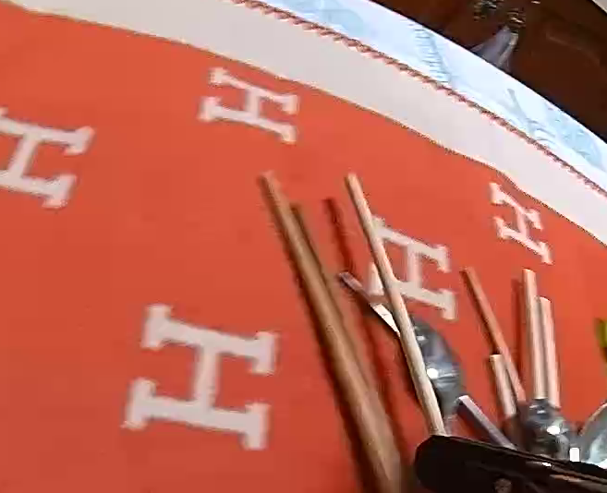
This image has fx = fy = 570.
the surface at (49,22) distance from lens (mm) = 257
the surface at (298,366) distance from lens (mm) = 203
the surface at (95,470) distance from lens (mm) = 149
